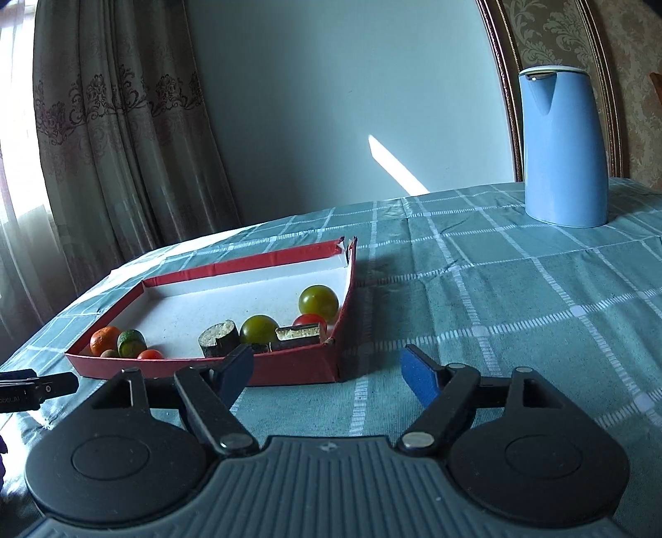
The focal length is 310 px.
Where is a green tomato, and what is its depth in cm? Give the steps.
Location: (318, 299)
Endpoints: (315, 314), (324, 285)
Apparent span = sqrt((324 - 315)^2 + (314 - 285)^2) = 30 px
Actual span: about 2.6 cm
Distance = focal length * actual span / apparent span = 310 * 2.6 / 30 = 26.9 cm
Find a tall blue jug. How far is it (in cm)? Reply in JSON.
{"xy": [566, 180], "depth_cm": 31.0}
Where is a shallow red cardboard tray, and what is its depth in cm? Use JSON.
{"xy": [306, 365], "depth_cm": 19.6}
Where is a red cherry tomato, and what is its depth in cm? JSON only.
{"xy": [152, 351], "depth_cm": 24.4}
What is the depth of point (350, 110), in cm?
102.3
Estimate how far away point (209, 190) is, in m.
1.331
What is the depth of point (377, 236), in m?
0.444
